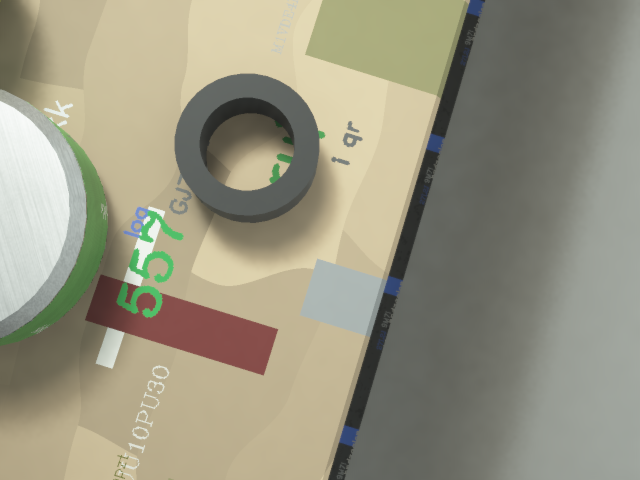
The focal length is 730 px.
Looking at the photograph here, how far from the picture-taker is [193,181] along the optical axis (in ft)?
0.794

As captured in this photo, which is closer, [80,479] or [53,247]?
[53,247]

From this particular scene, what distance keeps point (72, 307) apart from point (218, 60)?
0.103 m

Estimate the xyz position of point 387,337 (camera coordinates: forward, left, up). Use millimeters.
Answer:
(1134, -106, -153)

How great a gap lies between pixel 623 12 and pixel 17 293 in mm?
426

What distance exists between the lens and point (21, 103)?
0.229 metres

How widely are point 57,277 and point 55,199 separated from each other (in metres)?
0.024

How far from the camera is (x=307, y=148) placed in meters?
0.245

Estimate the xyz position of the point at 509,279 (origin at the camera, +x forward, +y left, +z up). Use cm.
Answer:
(55.4, -14.5, -3.0)

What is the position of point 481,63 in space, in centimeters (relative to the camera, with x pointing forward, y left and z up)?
(103.9, -23.1, 25.3)

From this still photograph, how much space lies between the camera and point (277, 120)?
262 millimetres

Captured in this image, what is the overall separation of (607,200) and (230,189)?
0.252 m

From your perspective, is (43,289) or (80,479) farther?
(80,479)

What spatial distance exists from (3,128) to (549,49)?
54.4 centimetres

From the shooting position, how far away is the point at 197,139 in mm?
244

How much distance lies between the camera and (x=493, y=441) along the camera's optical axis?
1.556 ft

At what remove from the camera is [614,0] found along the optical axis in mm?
508

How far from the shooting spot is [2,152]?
0.225 m

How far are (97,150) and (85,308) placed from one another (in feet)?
0.186

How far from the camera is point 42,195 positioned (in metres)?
0.224
